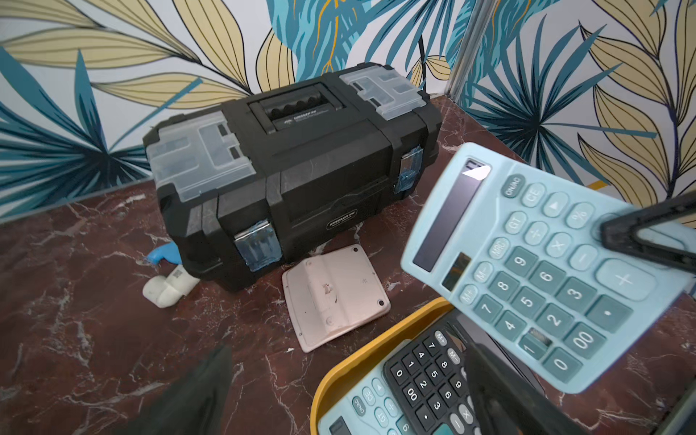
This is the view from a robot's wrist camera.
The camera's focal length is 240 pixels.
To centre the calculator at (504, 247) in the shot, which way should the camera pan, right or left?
right
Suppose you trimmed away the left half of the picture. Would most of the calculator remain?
yes
